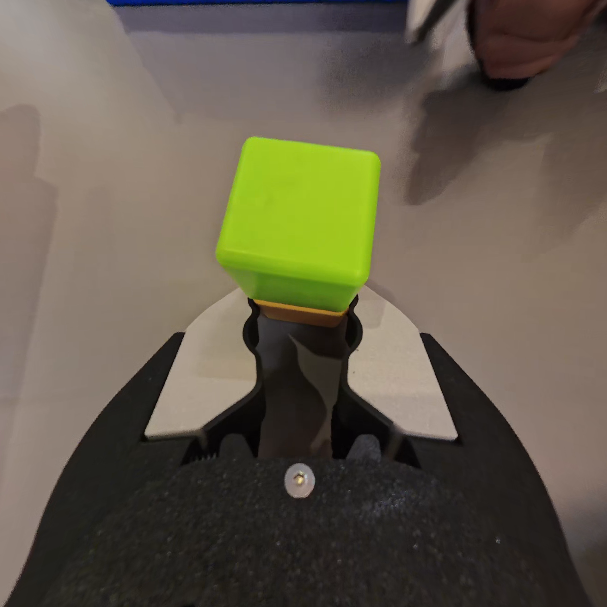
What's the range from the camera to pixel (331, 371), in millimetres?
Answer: 140 millimetres.
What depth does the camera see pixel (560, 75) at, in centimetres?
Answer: 18.5 centimetres.
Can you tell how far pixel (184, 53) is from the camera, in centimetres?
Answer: 19.6 centimetres.
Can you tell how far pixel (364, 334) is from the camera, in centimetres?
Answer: 9.0 centimetres.
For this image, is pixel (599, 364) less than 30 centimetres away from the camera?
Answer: Yes.
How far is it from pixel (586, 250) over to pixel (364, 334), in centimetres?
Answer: 16.7 centimetres.
